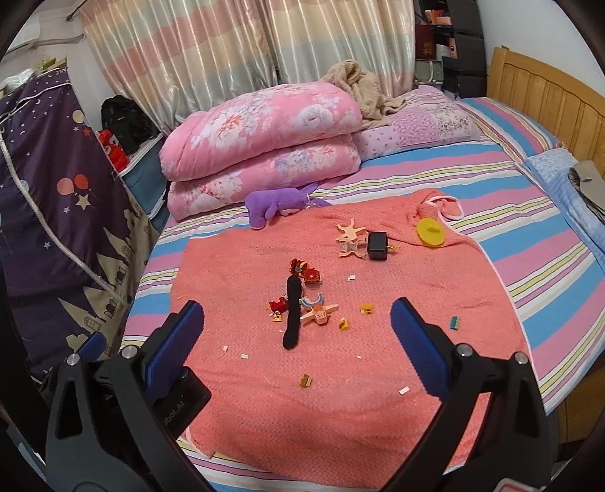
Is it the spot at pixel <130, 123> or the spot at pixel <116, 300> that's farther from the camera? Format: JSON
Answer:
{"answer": "spot at pixel <130, 123>"}
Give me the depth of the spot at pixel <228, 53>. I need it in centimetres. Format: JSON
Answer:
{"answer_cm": 113.7}
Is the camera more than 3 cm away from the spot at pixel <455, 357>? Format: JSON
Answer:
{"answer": true}
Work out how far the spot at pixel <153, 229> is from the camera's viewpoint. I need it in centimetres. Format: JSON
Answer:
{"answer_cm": 134.0}
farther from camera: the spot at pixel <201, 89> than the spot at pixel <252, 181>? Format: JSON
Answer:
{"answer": true}
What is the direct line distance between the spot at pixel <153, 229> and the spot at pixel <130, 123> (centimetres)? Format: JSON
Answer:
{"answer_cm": 82.5}
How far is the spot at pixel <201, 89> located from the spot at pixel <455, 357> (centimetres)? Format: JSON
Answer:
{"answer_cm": 175.7}
